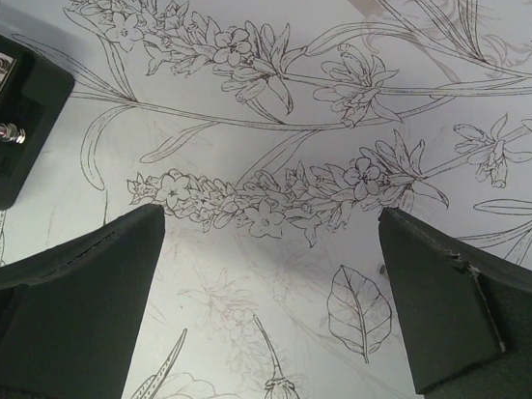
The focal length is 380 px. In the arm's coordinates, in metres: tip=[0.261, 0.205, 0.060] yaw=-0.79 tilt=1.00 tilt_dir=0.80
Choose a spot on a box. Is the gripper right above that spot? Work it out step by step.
Box: pixel (9, 142)
Spot straight below the gripper: (268, 215)
Gap right in the image ≈ -0.131 m
Gap up in the image ≈ 0.035 m
Image right, in the arm's axes = (cos(yaw), sin(yaw)) = (cos(-0.79), sin(-0.79)) = (0.704, -0.710)
Image up, in the arm's axes = (-sin(yaw), cos(yaw)) = (0.710, 0.704)
Move = gap right · image right + gap up · image up = -0.131 · (0.704, -0.710) + 0.035 · (0.710, 0.704) = (-0.067, 0.118) m
Target = tip + move = (0.261, 0.205) + (-0.067, 0.118) = (0.194, 0.323) m
Distance to move = √((-0.067)² + 0.118²) = 0.136 m
Lined up (within 0.02 m)? 0.136 ≥ 0.02, so no
